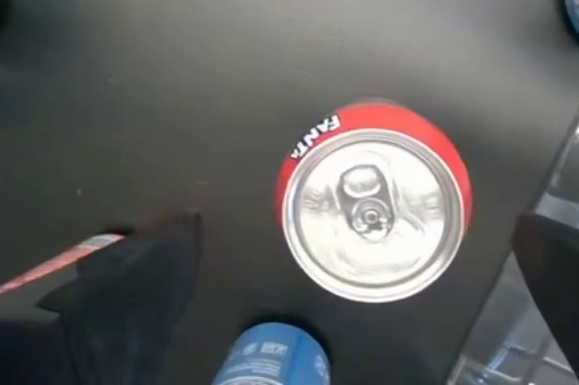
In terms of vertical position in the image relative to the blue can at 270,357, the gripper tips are further up.
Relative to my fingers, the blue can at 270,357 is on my left.
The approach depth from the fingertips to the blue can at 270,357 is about 82 mm.
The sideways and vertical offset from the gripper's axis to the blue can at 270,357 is 37 mm to the left and 131 mm down.
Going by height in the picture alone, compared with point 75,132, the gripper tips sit lower.
